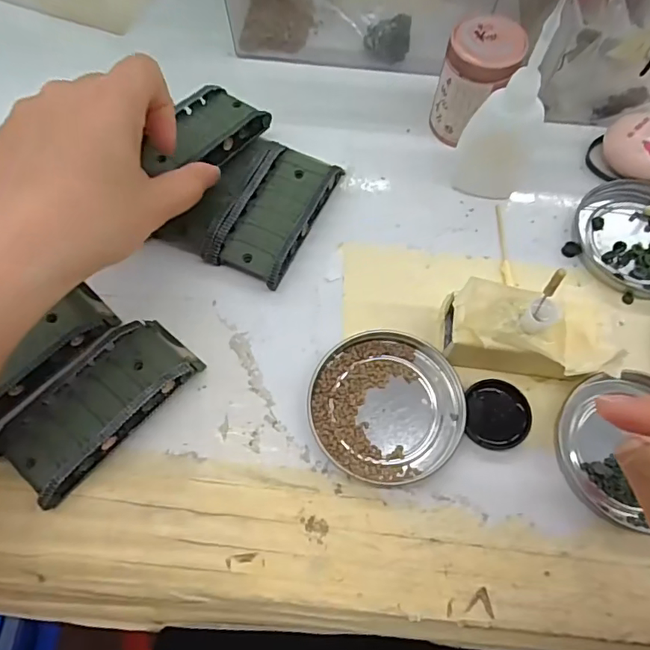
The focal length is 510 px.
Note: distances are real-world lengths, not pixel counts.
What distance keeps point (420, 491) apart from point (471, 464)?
3.1 cm

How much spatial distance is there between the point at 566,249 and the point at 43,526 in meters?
0.32

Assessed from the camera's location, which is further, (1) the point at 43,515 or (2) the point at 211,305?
(2) the point at 211,305

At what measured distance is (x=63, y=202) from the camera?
207 mm

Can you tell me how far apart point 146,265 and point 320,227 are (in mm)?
107

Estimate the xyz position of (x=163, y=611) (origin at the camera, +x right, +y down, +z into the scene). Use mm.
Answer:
(-74, 131, 236)

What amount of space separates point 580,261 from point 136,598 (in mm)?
299

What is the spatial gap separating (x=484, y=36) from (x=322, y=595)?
1.018 feet

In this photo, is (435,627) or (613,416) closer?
(613,416)

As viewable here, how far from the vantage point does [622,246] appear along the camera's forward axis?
30.9 centimetres

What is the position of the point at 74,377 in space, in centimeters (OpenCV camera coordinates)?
(-12.8, 2.7, 26.2)

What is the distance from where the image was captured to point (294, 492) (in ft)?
0.84

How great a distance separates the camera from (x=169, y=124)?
0.889ft

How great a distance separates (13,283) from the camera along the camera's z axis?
19.8cm

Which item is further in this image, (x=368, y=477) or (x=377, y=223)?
(x=377, y=223)

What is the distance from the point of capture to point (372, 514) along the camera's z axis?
0.827ft

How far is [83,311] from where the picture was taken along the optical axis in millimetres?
285

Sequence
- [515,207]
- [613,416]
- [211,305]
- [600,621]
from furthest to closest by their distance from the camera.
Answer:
[515,207], [211,305], [600,621], [613,416]

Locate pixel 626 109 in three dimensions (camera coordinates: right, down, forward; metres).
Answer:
(0.203, -0.145, 0.346)

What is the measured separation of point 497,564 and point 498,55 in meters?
0.27

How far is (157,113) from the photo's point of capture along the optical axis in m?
0.27

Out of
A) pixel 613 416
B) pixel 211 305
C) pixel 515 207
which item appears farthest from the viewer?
pixel 515 207

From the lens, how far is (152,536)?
239 millimetres
